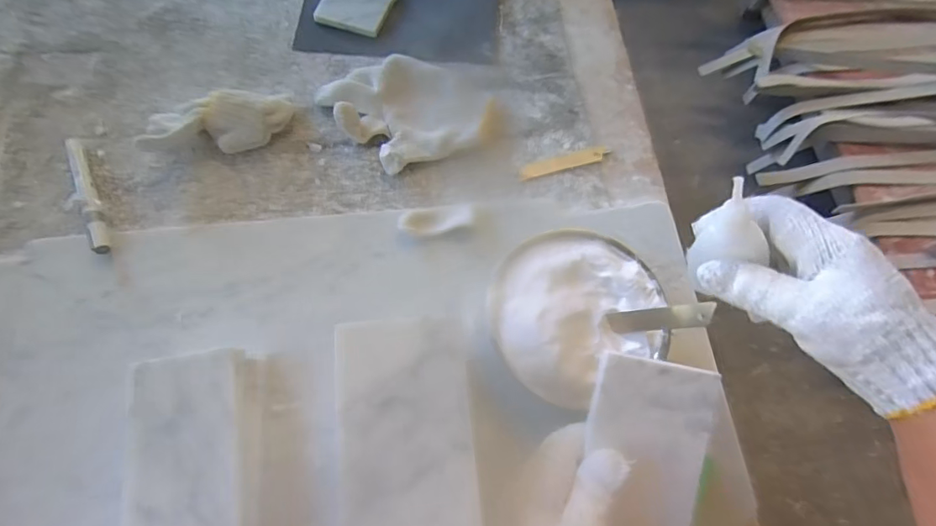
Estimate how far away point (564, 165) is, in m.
0.500
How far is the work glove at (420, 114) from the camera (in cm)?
50.1
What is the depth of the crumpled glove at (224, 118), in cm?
47.6
